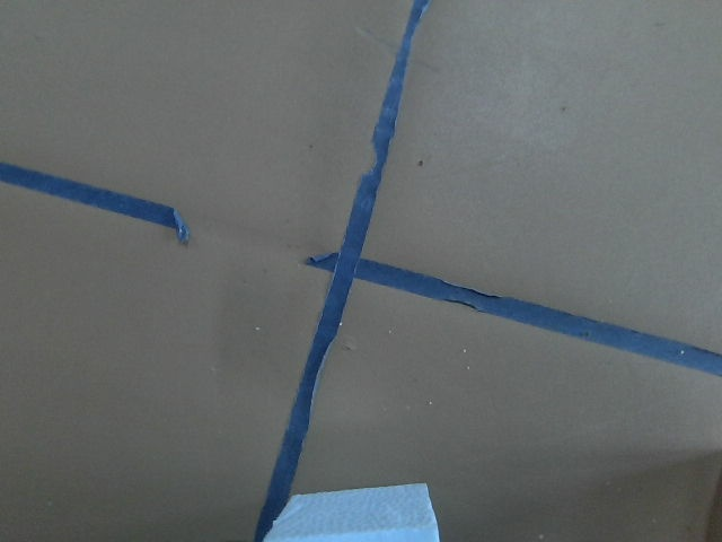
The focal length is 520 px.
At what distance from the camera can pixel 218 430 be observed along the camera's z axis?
24.1 cm

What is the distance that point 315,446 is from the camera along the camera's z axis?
237 millimetres

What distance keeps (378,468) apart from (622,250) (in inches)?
5.86

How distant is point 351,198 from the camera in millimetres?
252

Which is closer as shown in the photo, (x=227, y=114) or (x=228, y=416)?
(x=228, y=416)

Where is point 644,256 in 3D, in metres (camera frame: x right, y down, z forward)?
(0.129, -0.006, 0.239)

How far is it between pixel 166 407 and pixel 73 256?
88 millimetres

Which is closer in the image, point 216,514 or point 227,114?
point 216,514

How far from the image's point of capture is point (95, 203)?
26.0 centimetres

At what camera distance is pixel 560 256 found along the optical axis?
9.50 inches

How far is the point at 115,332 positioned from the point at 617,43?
0.922 feet

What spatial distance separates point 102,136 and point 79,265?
6.7 centimetres

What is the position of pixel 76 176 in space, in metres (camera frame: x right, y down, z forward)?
(-0.145, -0.047, 0.263)

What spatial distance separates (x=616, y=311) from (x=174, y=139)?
0.747ft

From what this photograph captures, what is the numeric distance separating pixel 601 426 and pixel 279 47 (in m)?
0.237

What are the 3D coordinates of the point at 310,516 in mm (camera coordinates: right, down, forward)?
(-19, 92, 194)

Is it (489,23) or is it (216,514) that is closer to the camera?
(216,514)

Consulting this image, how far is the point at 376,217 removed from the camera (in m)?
0.250

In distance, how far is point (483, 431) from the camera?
0.762ft

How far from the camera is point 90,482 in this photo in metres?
0.241

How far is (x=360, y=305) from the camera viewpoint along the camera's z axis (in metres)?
0.244
